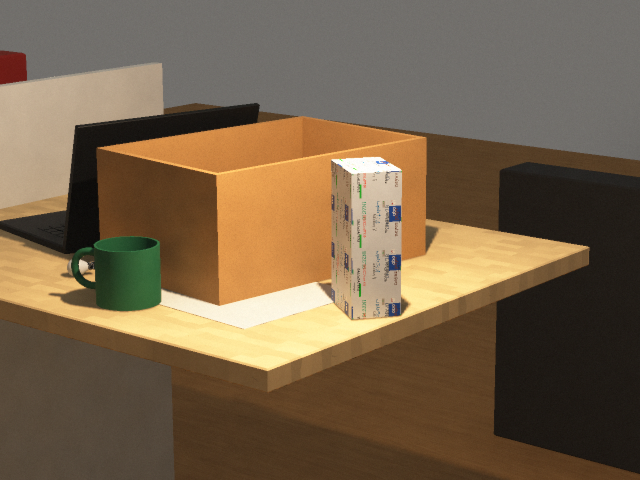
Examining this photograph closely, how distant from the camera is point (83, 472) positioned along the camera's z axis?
2.779m

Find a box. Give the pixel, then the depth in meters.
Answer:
(366,237), 1.901 meters

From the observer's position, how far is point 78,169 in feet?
7.195

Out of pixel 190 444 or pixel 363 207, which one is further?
pixel 190 444

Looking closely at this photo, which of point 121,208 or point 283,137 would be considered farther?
point 283,137

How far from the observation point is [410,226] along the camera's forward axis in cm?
220.1

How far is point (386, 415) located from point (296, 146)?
57.36 inches

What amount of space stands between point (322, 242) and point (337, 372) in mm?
1950

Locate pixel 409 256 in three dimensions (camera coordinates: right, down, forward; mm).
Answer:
(127, 23, 2211)

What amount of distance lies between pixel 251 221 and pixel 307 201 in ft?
0.321

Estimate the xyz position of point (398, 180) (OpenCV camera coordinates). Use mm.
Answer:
(95, -72, 1895)

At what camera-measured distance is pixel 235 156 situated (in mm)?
2288

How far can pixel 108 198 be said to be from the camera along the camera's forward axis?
212.7 centimetres

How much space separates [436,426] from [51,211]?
1.395 meters

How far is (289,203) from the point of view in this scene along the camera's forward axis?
203.5 cm

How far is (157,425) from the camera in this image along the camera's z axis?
2.911 m

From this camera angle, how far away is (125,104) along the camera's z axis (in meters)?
2.725

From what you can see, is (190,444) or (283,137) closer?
(283,137)
